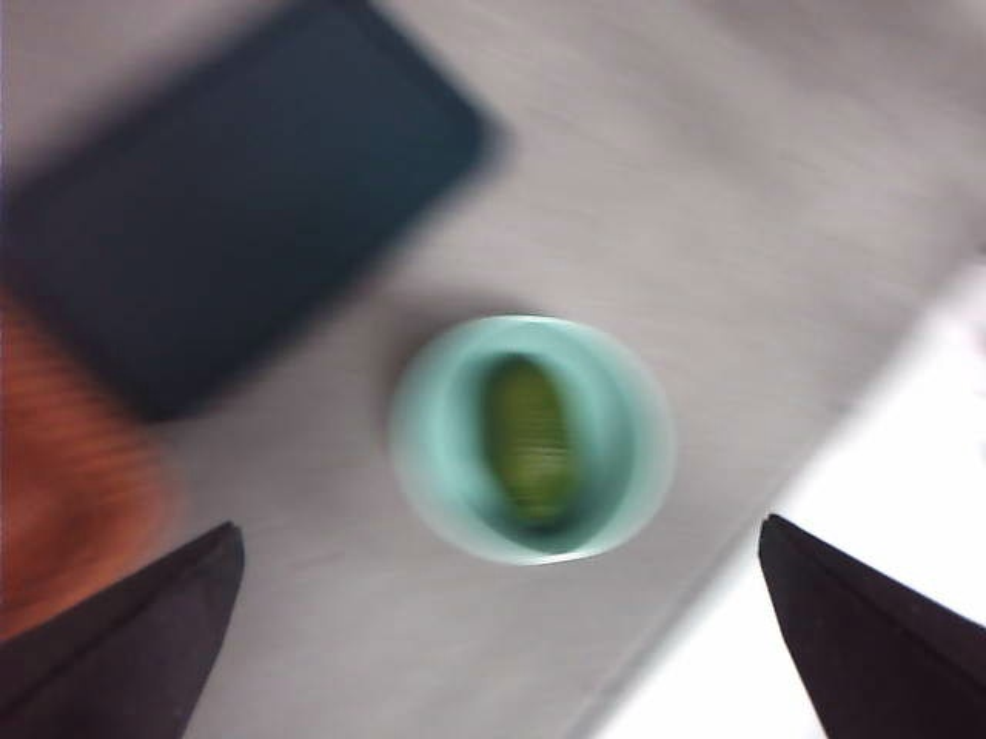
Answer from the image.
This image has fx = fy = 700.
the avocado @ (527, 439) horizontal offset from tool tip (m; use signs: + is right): +0.01
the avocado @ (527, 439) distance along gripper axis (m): 0.21
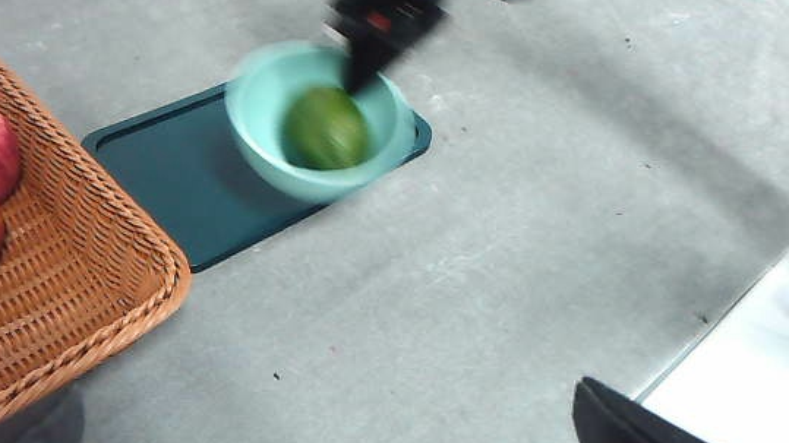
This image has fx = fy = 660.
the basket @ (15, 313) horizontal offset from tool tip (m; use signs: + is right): -0.20
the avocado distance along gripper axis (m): 0.40
